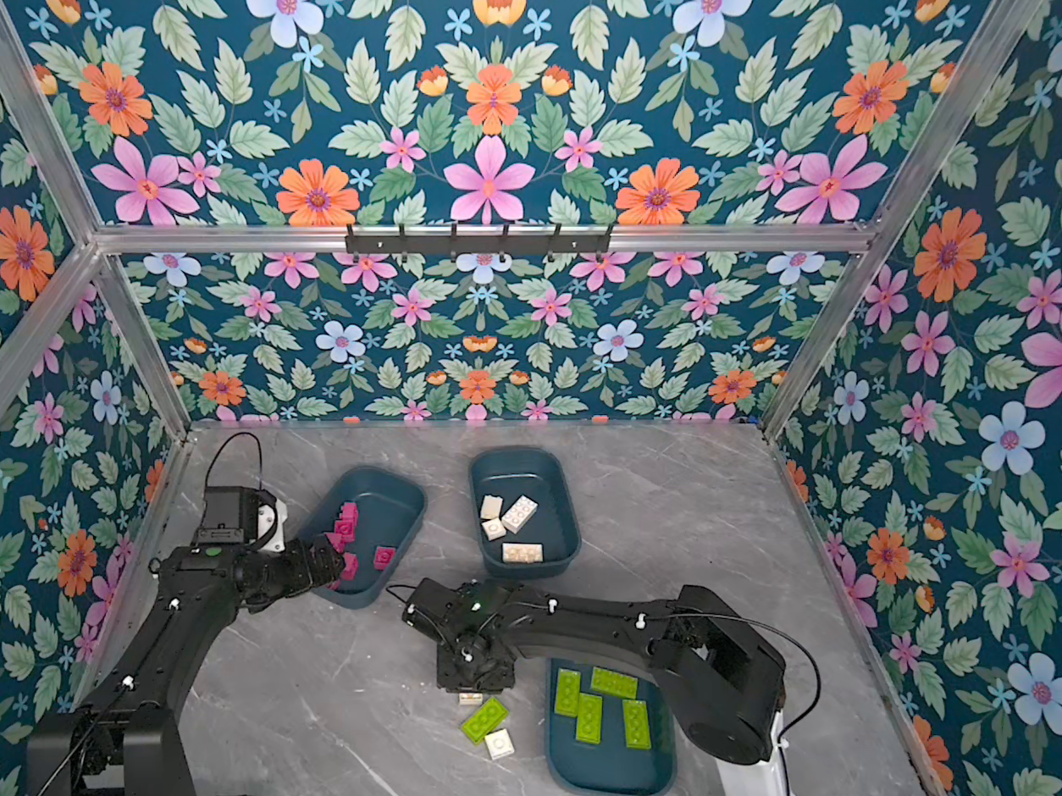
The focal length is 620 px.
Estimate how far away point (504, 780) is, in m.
0.817
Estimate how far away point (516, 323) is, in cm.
109.0
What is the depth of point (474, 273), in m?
1.013
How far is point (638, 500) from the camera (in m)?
1.107
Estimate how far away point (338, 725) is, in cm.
86.7
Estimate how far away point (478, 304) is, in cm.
105.8
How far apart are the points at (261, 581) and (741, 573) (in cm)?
75.8
